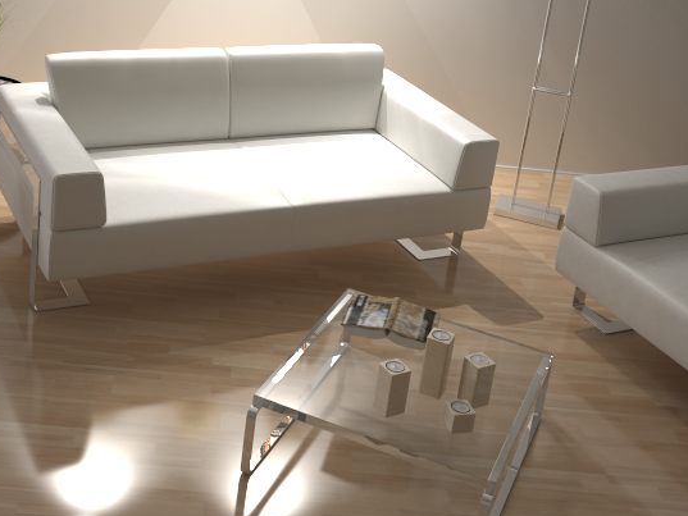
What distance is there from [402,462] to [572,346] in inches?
40.5

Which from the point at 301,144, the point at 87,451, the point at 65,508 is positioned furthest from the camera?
the point at 301,144

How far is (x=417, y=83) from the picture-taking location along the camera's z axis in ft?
18.0

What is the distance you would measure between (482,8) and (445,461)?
9.30 feet

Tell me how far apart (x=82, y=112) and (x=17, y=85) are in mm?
307

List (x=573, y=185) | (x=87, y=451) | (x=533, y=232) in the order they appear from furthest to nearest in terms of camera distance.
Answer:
(x=533, y=232) → (x=573, y=185) → (x=87, y=451)

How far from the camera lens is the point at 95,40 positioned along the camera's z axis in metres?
5.28

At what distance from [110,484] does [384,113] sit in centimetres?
215

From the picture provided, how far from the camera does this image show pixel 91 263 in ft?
12.4

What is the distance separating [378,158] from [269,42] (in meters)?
1.14

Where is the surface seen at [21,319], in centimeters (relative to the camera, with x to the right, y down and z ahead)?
(-110, 21, 387)

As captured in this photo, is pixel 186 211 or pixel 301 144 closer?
pixel 186 211

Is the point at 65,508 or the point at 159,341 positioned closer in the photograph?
the point at 65,508

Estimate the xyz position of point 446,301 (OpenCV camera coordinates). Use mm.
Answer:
(389, 158, 4398)

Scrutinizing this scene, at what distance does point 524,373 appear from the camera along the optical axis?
11.6 ft

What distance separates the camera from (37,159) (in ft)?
12.2

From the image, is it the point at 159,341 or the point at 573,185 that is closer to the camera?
the point at 159,341

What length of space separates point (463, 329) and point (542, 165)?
2.21m

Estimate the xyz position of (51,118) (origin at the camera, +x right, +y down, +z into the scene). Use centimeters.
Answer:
(-105, -50, 398)

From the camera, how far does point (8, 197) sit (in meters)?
4.17

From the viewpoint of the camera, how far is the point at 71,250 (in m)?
3.71

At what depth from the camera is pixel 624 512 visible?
135 inches

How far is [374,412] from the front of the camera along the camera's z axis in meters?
3.25
